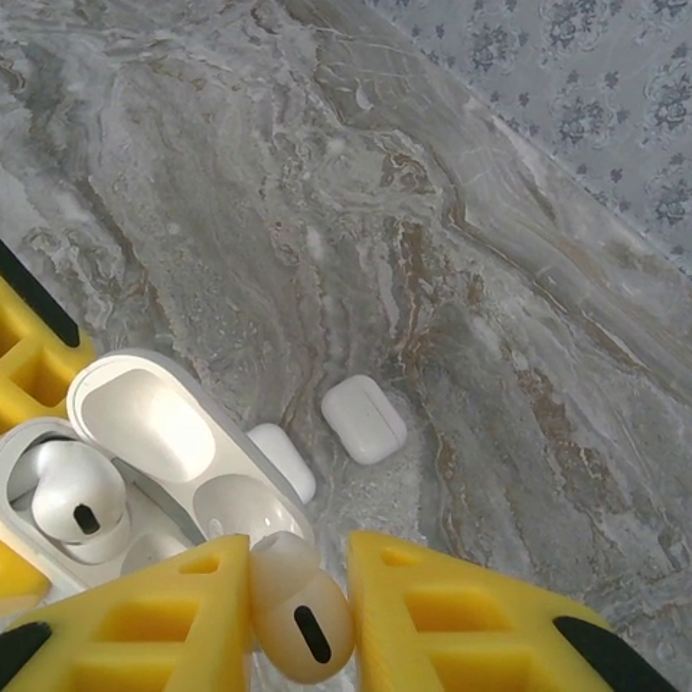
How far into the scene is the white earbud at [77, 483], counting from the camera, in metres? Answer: 0.092 metres
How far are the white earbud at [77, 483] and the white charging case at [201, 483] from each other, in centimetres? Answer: 2.3 centimetres
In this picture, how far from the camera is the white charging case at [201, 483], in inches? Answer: 4.2 inches
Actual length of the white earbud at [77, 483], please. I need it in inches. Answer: 1.0 inches
